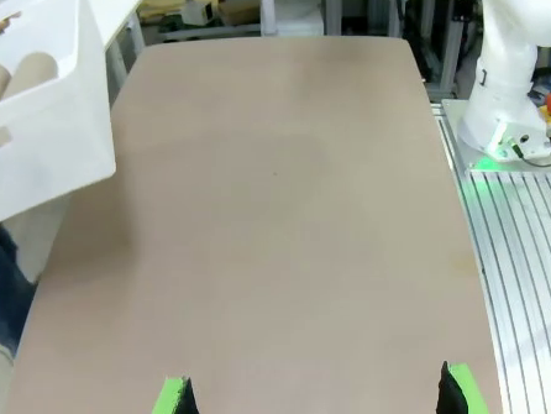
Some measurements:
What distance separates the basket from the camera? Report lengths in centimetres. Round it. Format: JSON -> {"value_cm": 40}
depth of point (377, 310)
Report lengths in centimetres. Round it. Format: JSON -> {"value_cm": 52}
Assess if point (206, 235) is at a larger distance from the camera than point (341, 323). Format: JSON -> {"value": true}
